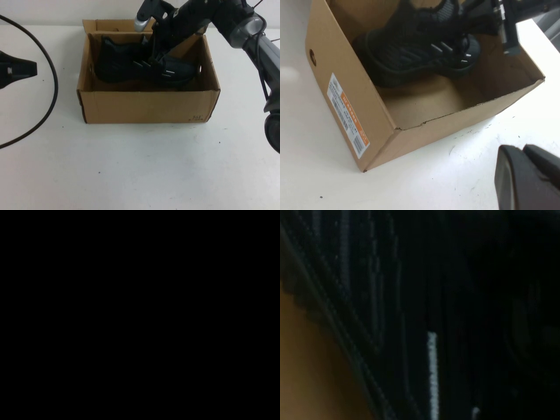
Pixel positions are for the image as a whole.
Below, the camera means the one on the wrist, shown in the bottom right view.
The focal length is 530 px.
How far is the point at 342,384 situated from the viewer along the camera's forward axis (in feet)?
0.79

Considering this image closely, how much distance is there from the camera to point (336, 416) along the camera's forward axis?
0.24 metres

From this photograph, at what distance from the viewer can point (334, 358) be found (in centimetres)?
24.1

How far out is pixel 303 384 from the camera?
235 mm

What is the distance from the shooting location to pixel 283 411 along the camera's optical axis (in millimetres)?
231

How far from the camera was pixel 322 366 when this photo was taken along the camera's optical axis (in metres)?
0.24

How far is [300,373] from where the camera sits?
0.24m

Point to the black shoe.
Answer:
(402,305)

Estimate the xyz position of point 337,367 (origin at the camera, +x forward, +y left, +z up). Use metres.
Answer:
(0.240, 0.037, -0.024)

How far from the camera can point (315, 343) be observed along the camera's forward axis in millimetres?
239
